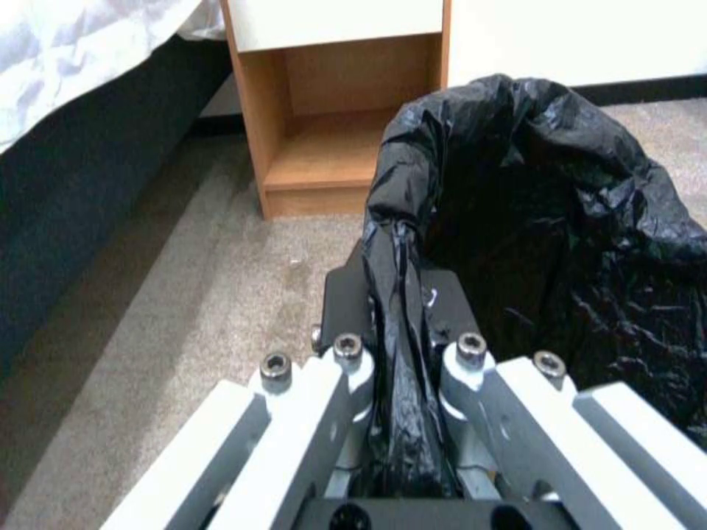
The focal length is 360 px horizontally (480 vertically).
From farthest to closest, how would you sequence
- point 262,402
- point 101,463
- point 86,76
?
1. point 101,463
2. point 86,76
3. point 262,402

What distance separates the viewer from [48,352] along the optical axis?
0.62m

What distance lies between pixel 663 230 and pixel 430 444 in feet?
0.58

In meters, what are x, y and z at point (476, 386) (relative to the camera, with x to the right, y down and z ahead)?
(0.030, 0.023, 0.087)

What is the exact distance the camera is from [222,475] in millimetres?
72

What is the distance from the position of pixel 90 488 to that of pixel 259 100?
58.6 centimetres

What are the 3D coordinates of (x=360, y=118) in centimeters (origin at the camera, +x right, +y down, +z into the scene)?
(2.3, -29.3, 96.5)

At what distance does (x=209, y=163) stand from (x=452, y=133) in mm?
1006

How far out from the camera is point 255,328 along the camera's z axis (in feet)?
2.06

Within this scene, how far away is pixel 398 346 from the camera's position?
9.6 centimetres

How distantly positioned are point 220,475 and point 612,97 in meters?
1.28

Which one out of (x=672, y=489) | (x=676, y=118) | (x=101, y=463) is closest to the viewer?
(x=672, y=489)

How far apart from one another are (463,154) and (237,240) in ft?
2.28

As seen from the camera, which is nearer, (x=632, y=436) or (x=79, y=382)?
(x=632, y=436)

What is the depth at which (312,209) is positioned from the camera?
81.7 cm

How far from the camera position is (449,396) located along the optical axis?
0.09 meters

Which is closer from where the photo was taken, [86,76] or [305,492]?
[305,492]

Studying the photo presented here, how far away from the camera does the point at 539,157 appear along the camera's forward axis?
17.8 centimetres

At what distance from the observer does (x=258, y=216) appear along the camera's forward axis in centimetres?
84.2

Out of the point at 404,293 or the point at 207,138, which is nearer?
the point at 404,293

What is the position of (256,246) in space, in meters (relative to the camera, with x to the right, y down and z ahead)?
(-0.204, -0.027, 0.770)

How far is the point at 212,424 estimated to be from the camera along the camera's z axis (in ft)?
0.25

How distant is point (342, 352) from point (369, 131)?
0.86 m
